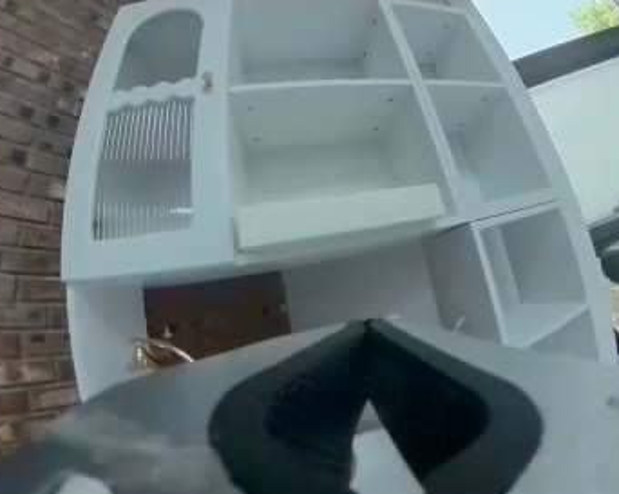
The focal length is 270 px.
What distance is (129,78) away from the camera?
1.415 feet

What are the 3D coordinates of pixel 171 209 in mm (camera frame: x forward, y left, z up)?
(402, 211, 50)

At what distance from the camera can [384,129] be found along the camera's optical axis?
2.136ft

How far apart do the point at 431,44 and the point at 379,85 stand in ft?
1.468

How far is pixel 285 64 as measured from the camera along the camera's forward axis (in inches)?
28.74

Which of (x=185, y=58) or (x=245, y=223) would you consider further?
(x=185, y=58)

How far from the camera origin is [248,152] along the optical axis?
26.62 inches

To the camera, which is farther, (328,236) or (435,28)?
(435,28)

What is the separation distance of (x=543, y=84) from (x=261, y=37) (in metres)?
1.244

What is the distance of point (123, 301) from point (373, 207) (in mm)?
508

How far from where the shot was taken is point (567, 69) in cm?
69.6

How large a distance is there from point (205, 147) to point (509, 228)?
75.5 centimetres

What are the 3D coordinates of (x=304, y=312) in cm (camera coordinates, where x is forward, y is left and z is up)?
(111.6, 2.0, -26.0)

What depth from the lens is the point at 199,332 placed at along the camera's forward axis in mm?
819

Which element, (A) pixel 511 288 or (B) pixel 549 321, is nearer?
(B) pixel 549 321

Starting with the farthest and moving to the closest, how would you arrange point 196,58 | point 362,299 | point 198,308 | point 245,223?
point 362,299 > point 198,308 > point 196,58 > point 245,223

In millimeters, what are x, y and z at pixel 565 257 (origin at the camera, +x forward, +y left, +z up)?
(468, -566, -59)

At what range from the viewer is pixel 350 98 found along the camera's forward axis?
0.509 metres

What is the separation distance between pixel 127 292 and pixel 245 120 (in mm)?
433

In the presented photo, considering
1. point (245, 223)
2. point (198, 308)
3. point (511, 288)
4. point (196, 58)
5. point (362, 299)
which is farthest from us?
point (362, 299)

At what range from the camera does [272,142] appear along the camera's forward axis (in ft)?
2.125

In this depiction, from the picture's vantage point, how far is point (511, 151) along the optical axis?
54.5cm

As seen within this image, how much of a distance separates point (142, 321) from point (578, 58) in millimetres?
1776
